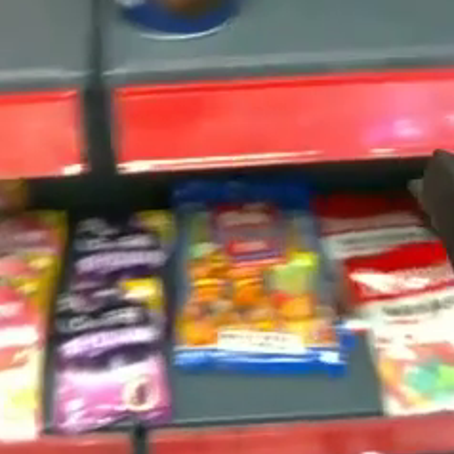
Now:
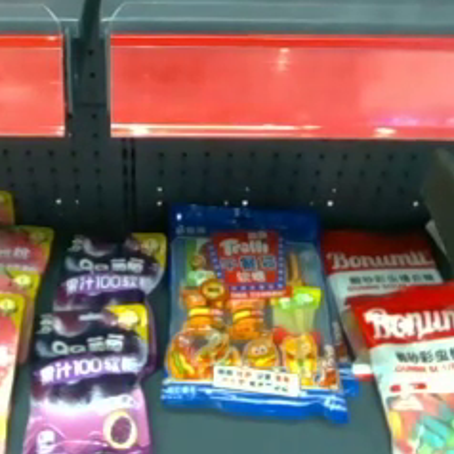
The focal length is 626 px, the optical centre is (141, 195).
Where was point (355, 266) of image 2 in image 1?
[346, 228]
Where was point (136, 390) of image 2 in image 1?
[152, 357]
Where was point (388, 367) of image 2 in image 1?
[377, 321]
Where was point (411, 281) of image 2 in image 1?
[397, 240]
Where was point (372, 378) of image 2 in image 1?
[364, 332]
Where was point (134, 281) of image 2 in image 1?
[142, 256]
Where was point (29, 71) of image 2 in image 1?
[45, 121]
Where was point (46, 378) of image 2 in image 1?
[69, 352]
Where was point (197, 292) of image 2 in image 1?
[201, 264]
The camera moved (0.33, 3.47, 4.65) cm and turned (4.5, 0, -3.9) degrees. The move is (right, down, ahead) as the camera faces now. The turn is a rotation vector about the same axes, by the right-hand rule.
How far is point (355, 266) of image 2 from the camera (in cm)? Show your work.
Same point in image 1: (346, 228)
Lens distortion: small
Corrected for the turn = (346, 228) rotated by (-4.5, 0, 3.9) degrees = (343, 292)
Disparity in y = 292 - 266 = 26 px
Pixels from centre = 292 - 195 = 97 px
Depth = (focal length × move down - pixels from centre × move ahead) / disparity = (626 × 3.47 - 97 × 4.65) / 26 = (2172.22 - 451.05) / 26 = 1721.17 / 26 = 66.2 cm
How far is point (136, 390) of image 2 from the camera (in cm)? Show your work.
Same point in image 1: (152, 357)
Lens distortion: small
Corrected for the turn = (152, 357) rotated by (-4.5, 0, 3.9) degrees = (139, 411)
Disparity in y = 411 - 390 = 21 px
Pixels from centre = 411 - 195 = 216 px
Depth = (focal length × move down - pixels from centre × move ahead) / disparity = (626 × 3.47 - 216 × 4.65) / 21 = (2172.22 - 1004.4) / 21 = 1167.82 / 21 = 55.6 cm
